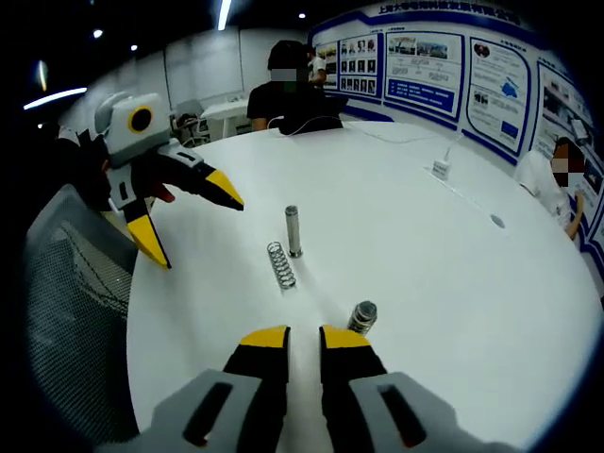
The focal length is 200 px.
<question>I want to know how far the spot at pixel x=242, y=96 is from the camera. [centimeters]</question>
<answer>~301.6 cm.</answer>
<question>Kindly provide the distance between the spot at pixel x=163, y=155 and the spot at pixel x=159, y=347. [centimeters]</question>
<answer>~19.4 cm.</answer>
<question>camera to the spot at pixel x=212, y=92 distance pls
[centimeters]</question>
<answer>~307.4 cm.</answer>
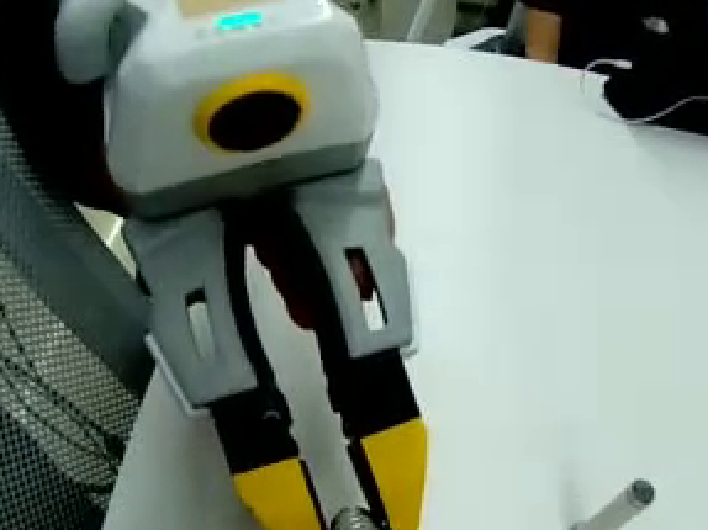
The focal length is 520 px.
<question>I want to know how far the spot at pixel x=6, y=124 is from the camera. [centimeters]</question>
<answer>~19.6 cm.</answer>
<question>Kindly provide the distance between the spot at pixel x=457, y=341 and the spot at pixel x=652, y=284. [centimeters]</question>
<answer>~15.9 cm.</answer>
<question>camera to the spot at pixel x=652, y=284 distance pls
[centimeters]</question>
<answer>~31.8 cm.</answer>
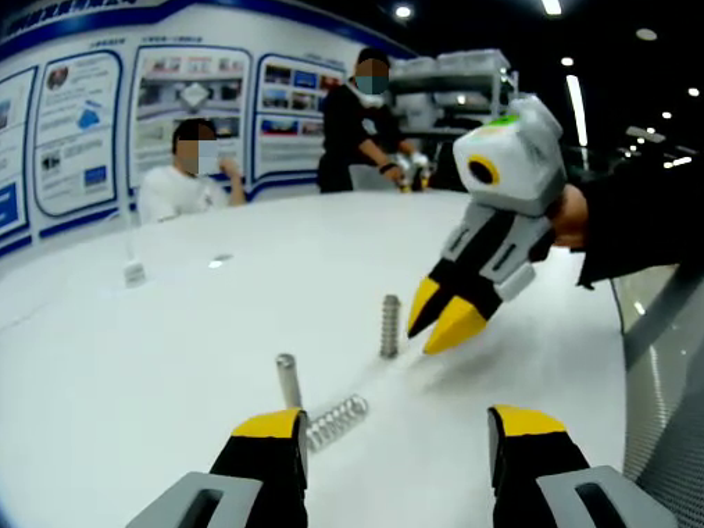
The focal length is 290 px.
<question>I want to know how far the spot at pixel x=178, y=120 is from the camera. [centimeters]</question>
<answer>~164.9 cm.</answer>
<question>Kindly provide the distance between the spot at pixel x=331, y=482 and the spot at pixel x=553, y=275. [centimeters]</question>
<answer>~49.1 cm.</answer>
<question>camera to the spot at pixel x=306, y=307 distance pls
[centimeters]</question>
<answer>~33.8 cm.</answer>
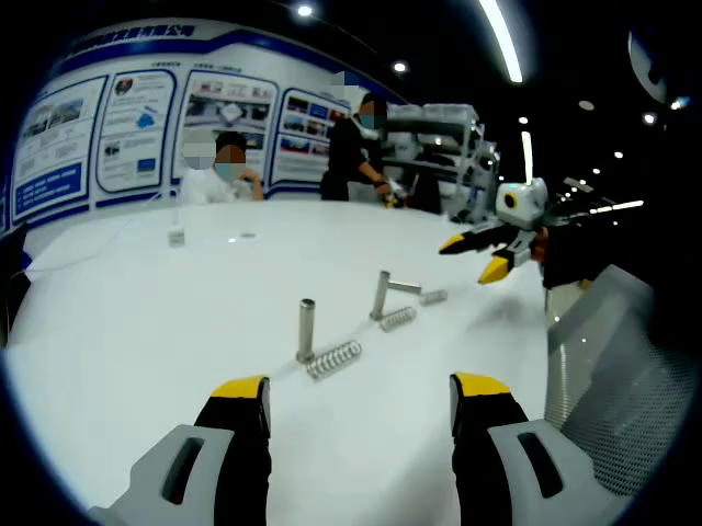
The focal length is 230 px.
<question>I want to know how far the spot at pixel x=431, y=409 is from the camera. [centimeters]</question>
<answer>~15.4 cm.</answer>
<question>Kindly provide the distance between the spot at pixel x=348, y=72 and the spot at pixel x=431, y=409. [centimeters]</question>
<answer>~323.6 cm.</answer>
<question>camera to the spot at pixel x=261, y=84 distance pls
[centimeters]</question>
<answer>~158.4 cm.</answer>
